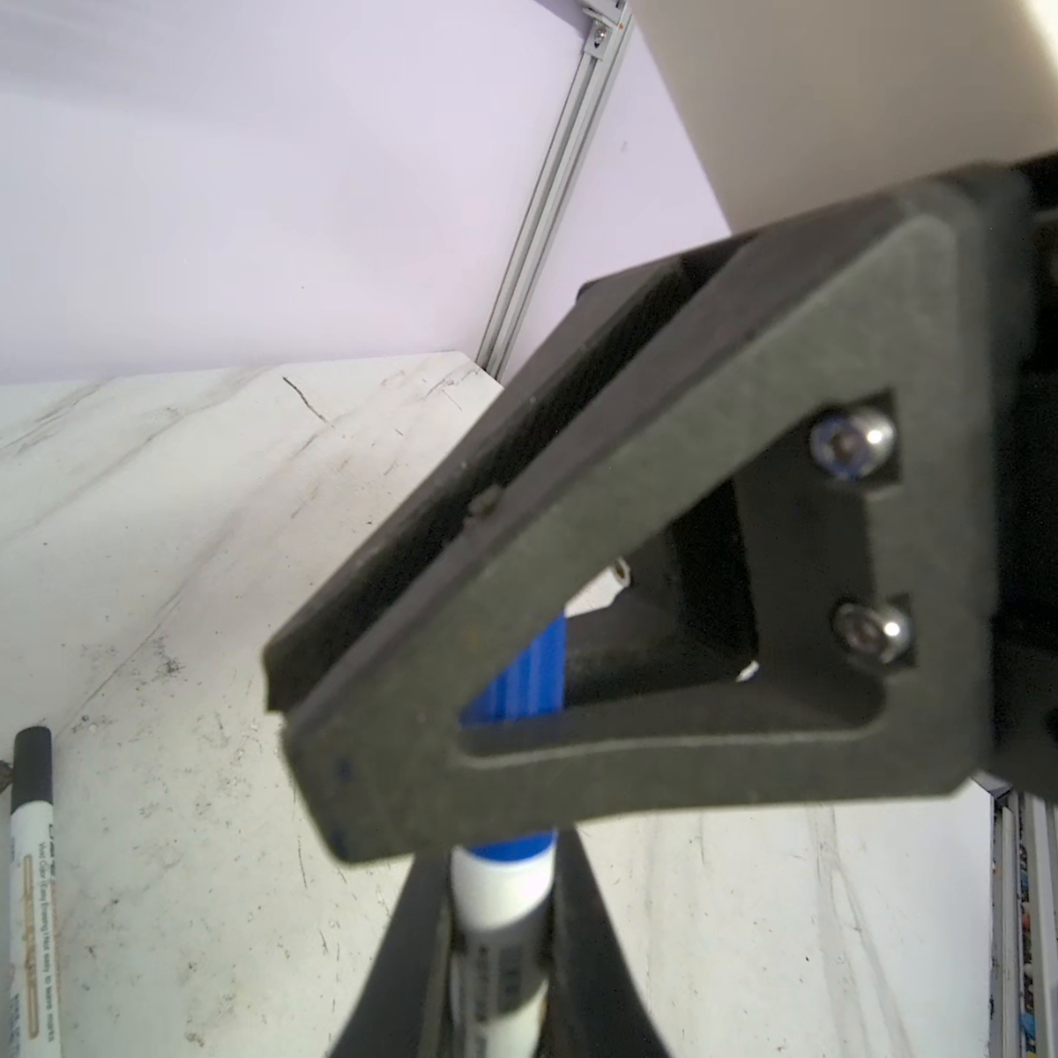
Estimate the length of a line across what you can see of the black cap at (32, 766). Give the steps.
Actual size ≈ 3.0 cm
Edge pixels: (32, 727), (32, 801)
Size in pixels = 801 − 727 = 74 px
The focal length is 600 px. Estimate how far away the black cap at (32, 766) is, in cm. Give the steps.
Distance from the camera = focal length × actual size / size in pixels = 600 × 3.0 / 74 = 24.3 cm
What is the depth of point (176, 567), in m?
0.369
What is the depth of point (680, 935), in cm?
32.3
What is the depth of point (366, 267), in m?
0.596
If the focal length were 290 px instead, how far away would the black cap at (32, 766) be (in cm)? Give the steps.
Distance from the camera = focal length × actual size / size in pixels = 290 × 3.0 / 74 = 11.8 cm
